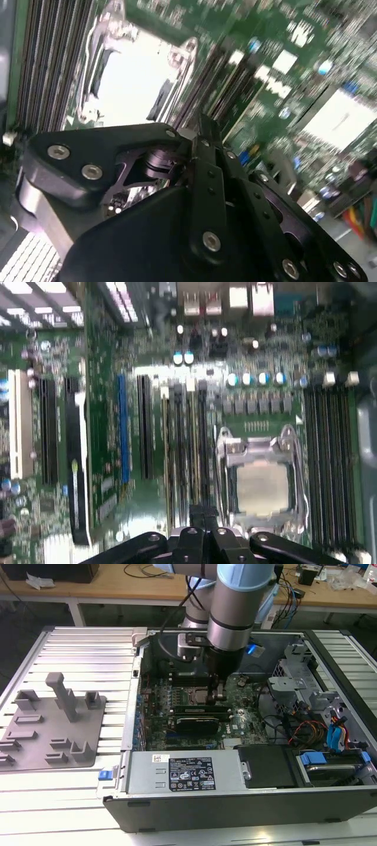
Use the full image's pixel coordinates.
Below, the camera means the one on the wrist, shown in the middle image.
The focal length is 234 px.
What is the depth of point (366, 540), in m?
0.199
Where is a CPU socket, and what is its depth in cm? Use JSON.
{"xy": [259, 484], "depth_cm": 19.5}
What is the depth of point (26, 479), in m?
0.197
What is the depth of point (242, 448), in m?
0.198
